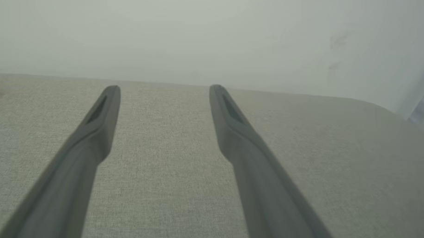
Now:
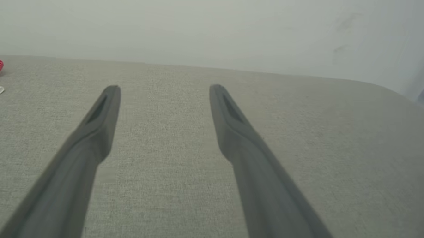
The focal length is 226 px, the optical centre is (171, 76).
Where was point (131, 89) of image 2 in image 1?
[124, 111]
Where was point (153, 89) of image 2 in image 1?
[146, 111]
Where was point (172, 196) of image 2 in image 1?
[160, 229]
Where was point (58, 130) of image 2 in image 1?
[49, 158]
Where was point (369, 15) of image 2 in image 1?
[362, 34]
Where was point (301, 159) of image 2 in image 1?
hidden
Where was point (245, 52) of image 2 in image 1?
[240, 69]
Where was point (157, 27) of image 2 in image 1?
[152, 45]
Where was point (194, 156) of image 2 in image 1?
[184, 185]
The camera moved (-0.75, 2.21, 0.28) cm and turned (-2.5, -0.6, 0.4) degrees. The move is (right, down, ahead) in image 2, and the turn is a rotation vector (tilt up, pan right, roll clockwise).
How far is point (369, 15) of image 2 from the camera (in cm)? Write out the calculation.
Match in image 1: (362, 34)
Lens distortion: too large to triangulate
Depth ≈ 69.5 cm
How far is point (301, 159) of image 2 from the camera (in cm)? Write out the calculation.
Match in image 1: hidden, so can't triangulate
Depth ≈ 27.9 cm
